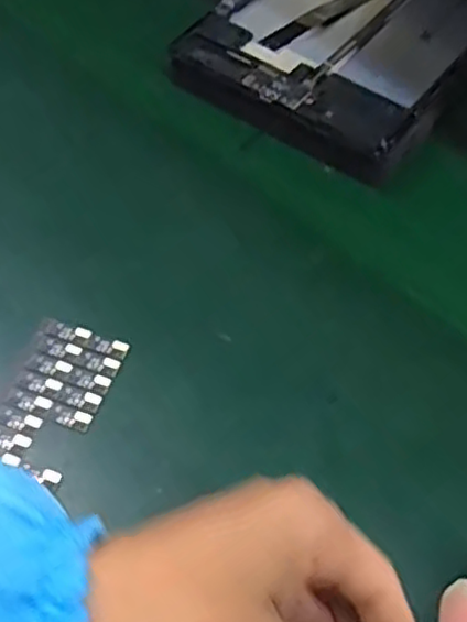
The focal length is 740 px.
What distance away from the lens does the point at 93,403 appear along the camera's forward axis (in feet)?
1.10

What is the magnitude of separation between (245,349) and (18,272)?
12.0cm

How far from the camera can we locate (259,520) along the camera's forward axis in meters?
0.23

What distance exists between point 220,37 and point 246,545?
34.0 centimetres

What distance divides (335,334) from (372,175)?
0.11m

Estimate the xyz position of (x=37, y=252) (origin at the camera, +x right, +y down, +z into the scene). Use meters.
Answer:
(-0.100, -0.030, 0.374)

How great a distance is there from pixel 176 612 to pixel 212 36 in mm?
362

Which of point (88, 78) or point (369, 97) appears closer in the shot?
point (369, 97)

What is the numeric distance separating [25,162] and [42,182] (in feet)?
0.06

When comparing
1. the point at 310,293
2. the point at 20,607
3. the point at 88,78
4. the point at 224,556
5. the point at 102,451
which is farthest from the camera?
the point at 88,78

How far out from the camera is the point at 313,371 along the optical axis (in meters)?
0.36

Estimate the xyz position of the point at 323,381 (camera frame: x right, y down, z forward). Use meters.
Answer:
(0.043, 0.034, 0.356)

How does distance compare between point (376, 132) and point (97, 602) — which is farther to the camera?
point (376, 132)

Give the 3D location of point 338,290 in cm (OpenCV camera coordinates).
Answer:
(5.4, -1.1, 38.7)

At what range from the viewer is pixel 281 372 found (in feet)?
1.17

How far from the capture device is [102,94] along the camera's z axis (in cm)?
48.3

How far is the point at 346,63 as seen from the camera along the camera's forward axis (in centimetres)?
46.4

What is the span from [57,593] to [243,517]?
60 mm

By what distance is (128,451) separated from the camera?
0.33m

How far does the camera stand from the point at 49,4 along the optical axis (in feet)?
1.73

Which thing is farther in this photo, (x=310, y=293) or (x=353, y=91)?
(x=353, y=91)

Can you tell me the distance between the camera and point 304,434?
13.59 inches

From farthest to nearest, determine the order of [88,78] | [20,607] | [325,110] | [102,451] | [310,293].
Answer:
[88,78] > [325,110] > [310,293] > [102,451] > [20,607]
